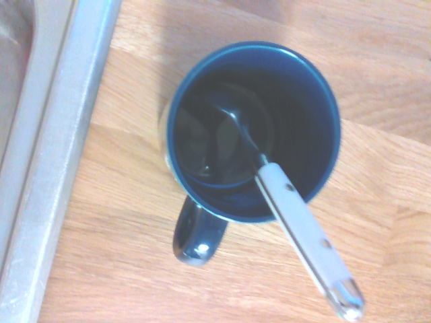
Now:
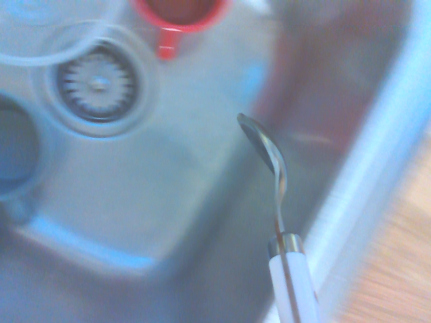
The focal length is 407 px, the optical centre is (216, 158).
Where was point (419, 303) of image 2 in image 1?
[135, 301]
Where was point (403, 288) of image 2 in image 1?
[109, 290]
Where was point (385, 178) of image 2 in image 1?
[32, 187]
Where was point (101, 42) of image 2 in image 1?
out of view
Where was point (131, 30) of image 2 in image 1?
out of view
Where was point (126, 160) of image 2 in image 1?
out of view
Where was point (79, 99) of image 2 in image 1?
out of view
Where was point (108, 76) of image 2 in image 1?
out of view
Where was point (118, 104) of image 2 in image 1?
out of view
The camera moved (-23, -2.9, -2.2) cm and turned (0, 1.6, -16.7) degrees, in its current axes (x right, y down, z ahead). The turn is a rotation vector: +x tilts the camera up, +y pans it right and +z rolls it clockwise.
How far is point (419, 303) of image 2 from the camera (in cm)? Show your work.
Same point in image 1: (135, 301)
Lens distortion: small
Without the rotation = (135, 301) rotated by (0, -1.6, 16.7) degrees = (85, 271)
Parallax in x = 85 − 419 = -334 px
Pixels from centre = 85 − 216 = -131 px
Depth = (focal length × move right − pixels from centre × move ahead) ÷ parallax = (407 × (-23) − (-131) × (-2.2)) ÷ (-334) = (-9361 − 288.2) ÷ (-334) = -9649.2 ÷ (-334) = 28.9 cm
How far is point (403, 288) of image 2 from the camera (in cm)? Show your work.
Same point in image 1: (109, 290)
Lens distortion: small
Without the rotation = (109, 290) rotated by (0, -1.6, 16.7) degrees = (63, 253)
Parallax in x = 63 − 403 = -340 px
Pixels from centre = 63 − 216 = -153 px
Depth = (focal length × move right − pixels from centre × move ahead) ÷ parallax = (407 × (-23) − (-153) × (-2.2)) ÷ (-340) = (-9361 − 336.6) ÷ (-340) = -9697.6 ÷ (-340) = 28.5 cm
